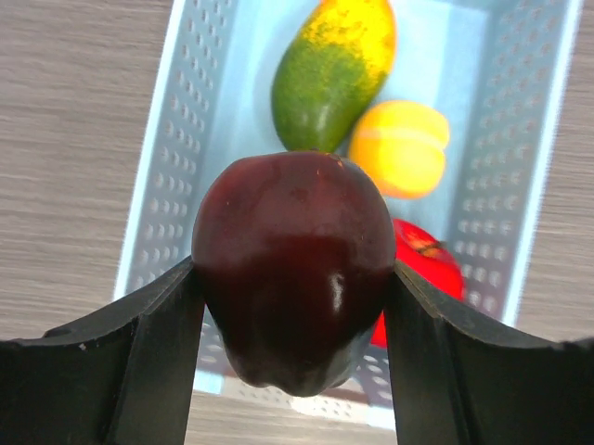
In a mirrored, selfie-style preview of this shot, which way from the dark purple-red fake fruit near column 293, row 243 is the red fruit near column 419, row 250: right or left?
[A] right
[B] left
Answer: B
Hooking the red fruit near column 419, row 250 and towing it leftward across the picture would take it which way, toward the centre or away from the centre?
[A] away from the centre
[B] toward the centre
Answer: B
